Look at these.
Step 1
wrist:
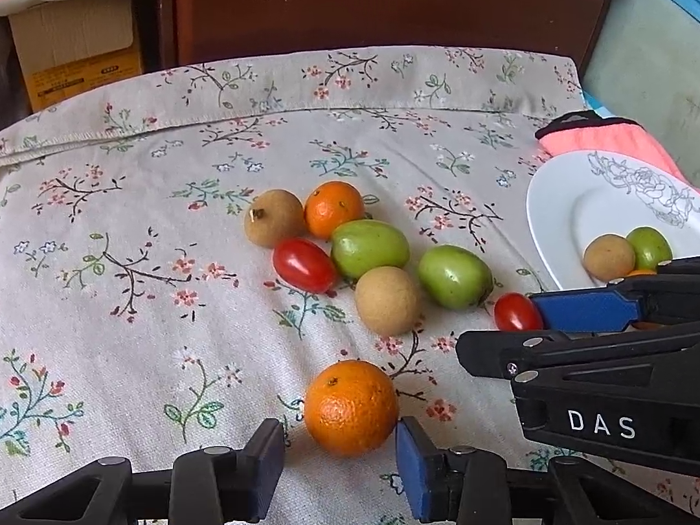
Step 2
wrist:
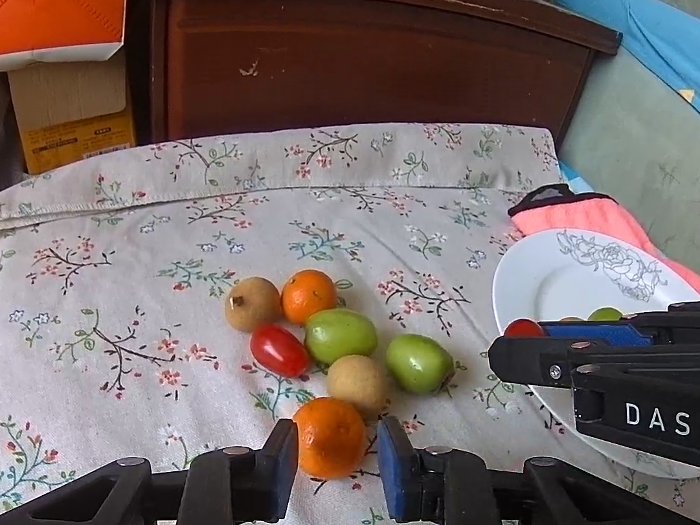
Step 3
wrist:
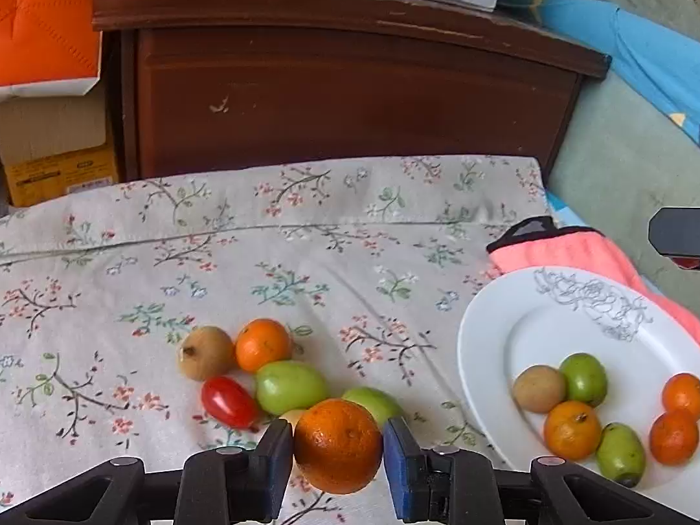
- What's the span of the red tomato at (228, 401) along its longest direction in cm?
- Around 3.2 centimetres long.
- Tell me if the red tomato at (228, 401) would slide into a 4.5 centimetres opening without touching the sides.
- yep
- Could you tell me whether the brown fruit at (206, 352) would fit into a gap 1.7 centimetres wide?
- nope
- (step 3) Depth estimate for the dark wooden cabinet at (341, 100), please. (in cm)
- I'd estimate 37.3 centimetres.
